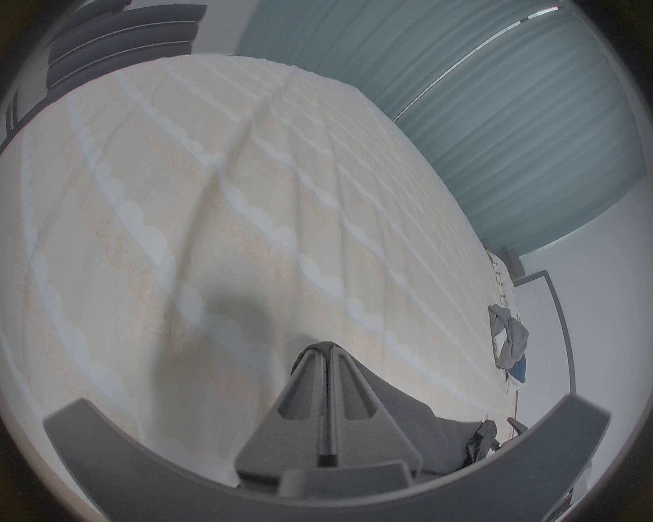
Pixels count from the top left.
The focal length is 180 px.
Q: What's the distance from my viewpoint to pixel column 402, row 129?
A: Approx. 104.5 cm.
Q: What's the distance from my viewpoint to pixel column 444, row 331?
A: Approx. 23.0 cm.
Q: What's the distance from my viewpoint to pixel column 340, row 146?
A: Approx. 26.0 cm.
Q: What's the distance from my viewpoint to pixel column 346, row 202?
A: Approx. 20.1 cm.
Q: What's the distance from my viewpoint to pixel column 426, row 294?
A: Approx. 23.2 cm.
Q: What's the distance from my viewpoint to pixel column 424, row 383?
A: Approx. 16.4 cm.
